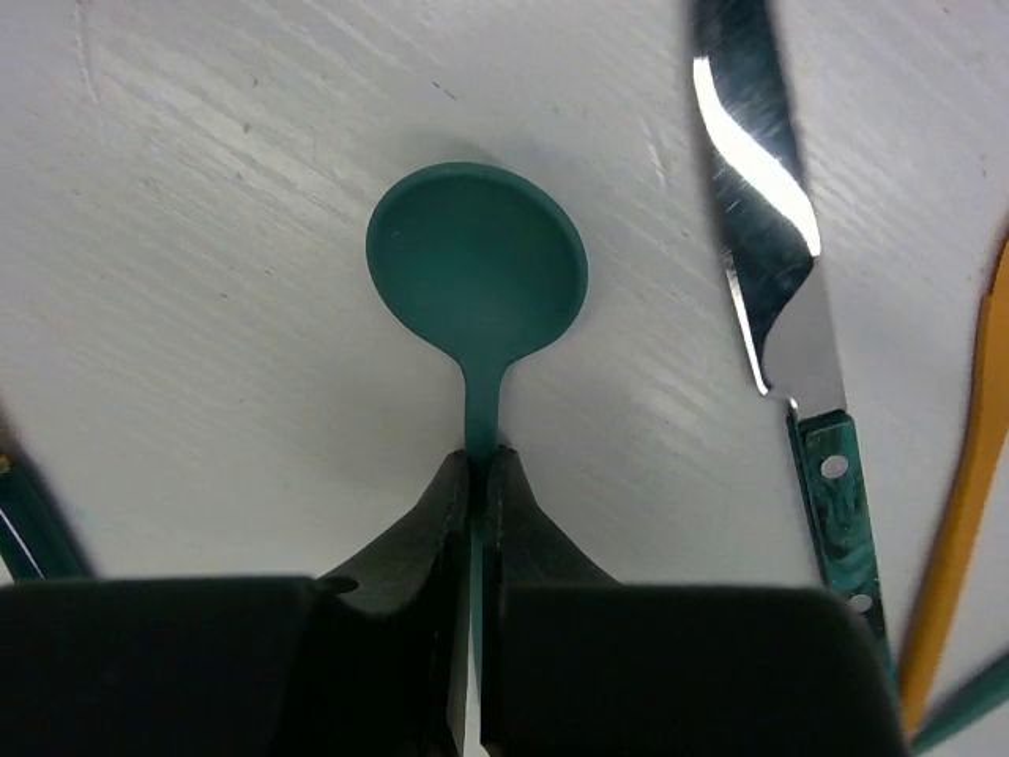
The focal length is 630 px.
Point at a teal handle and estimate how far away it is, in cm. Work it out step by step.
Position in the image: (825, 442)
Opposite edges: (816, 549), (872, 539)
Size in pixels = √((872 - 816)² + (549 - 539)²) = 57 px
Physical size ≈ 1.3 cm
Distance = focal length · physical size / size in pixels = 630 · 1.3 / 57 = 14.4 cm
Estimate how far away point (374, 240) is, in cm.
11.3
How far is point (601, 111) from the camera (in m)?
0.109
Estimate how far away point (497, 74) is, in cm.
10.7
